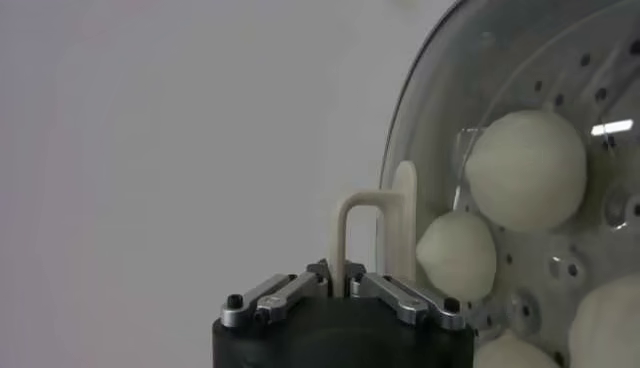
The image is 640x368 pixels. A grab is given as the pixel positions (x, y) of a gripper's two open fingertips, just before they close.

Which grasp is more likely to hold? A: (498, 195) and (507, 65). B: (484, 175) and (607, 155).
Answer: B

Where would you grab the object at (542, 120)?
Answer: [[513, 110], [549, 239]]

